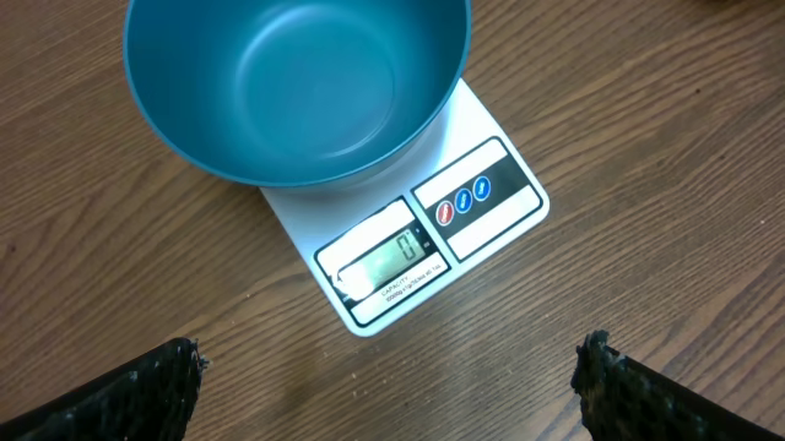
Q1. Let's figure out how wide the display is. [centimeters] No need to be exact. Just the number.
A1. 2

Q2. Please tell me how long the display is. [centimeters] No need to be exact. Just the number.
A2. 5

